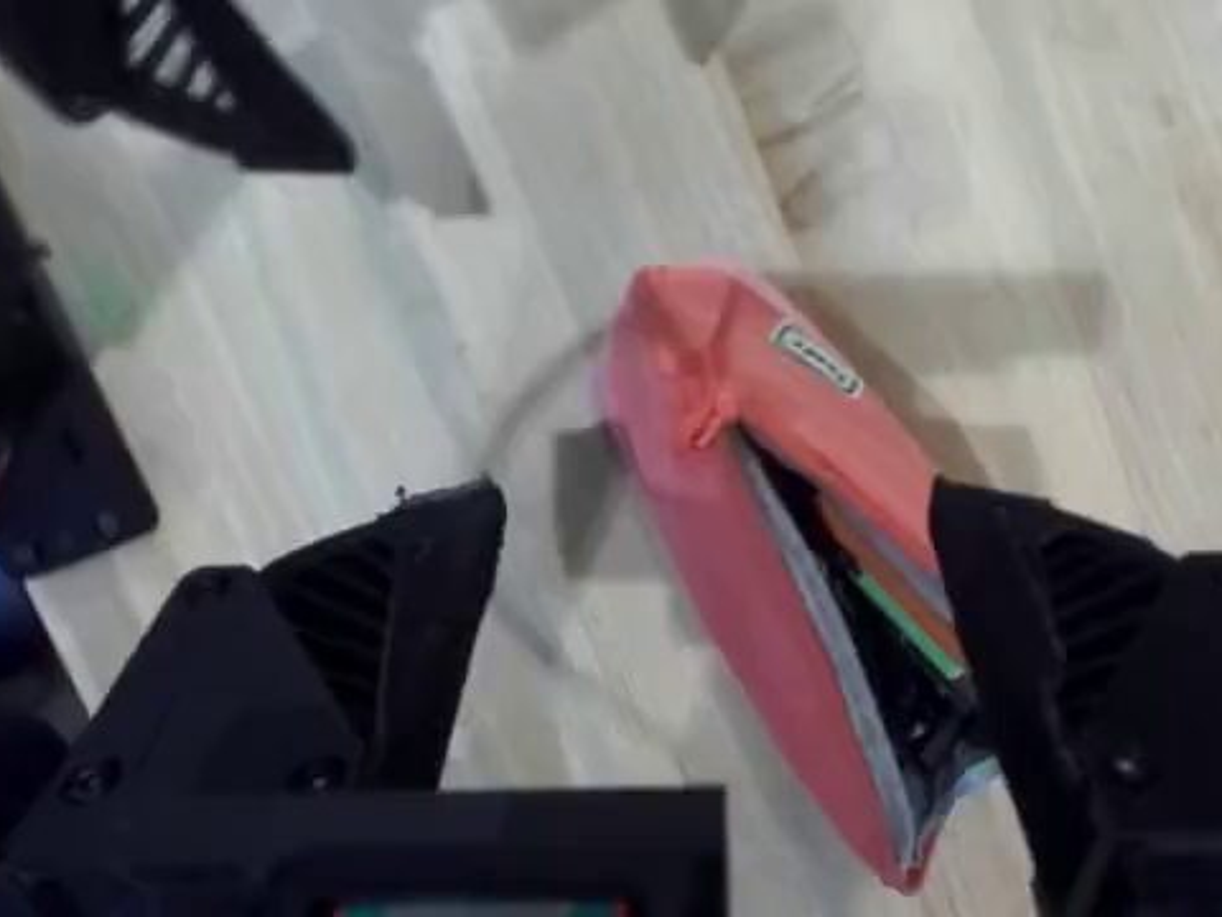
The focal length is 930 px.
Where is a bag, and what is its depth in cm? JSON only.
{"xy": [749, 485], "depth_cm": 28.8}
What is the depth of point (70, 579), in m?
0.400
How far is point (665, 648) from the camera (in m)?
0.390
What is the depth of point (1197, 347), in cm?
35.8
